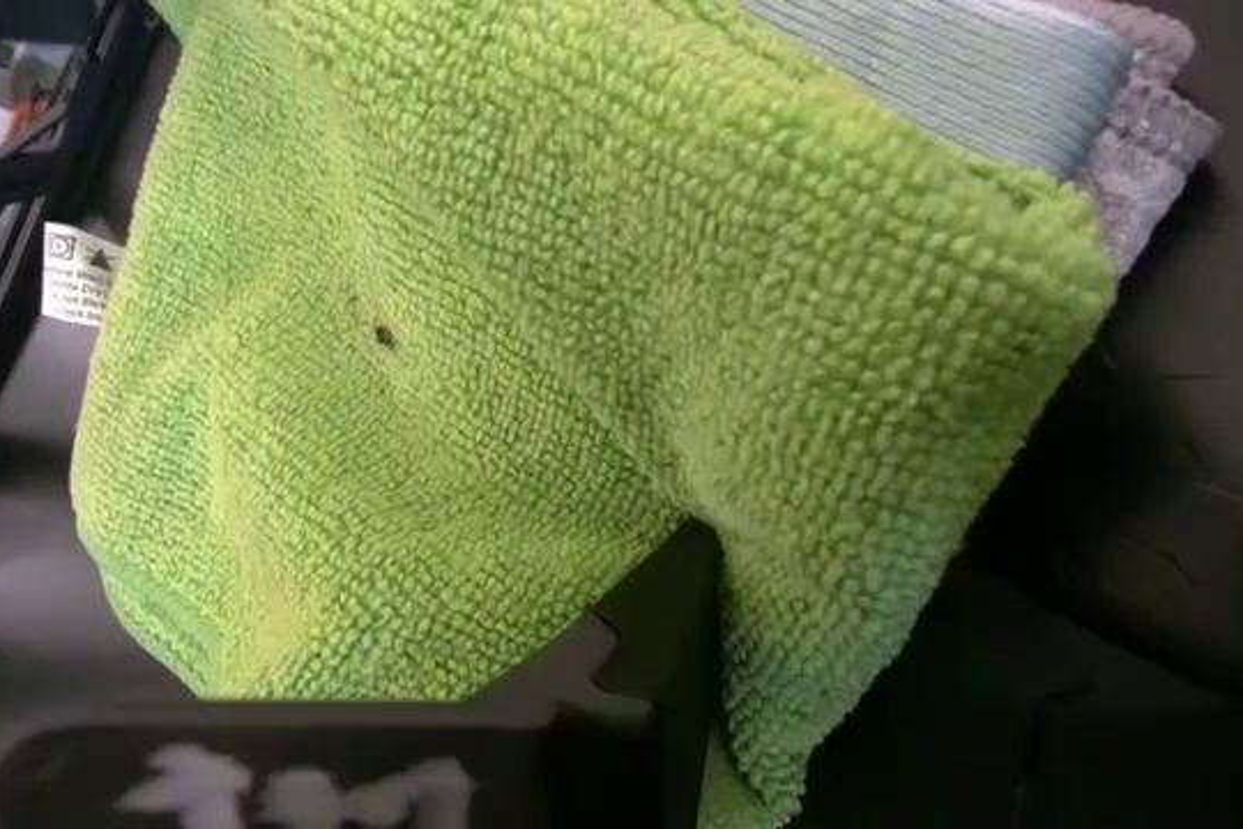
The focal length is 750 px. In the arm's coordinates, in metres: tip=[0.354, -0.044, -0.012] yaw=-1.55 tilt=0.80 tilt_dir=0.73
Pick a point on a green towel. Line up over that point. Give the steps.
Green towel: pixel (572, 288)
Where the gripper would land: (789, 545)
Gap right in the picture ~ -0.011 m
Gap up in the picture ~ 0.031 m
Picture right, in the arm's axes = (cos(yaw), sin(yaw)) = (cos(-1.55), sin(-1.55)) = (0.021, -1.000)
Picture up, in the arm's axes = (-sin(yaw), cos(yaw)) = (1.000, 0.021)
Move = gap right * picture right + gap up * picture up = -0.011 * (0.021, -1.000) + 0.031 * (1.000, 0.021) = (0.031, 0.012) m
Goal = tip + move = (0.354, -0.044) + (0.031, 0.012) = (0.385, -0.032) m
Length of the move = sqrt(0.031**2 + 0.012**2) = 0.033 m
Lined up already (within 0.02 m)? 0.033 >= 0.02, so no
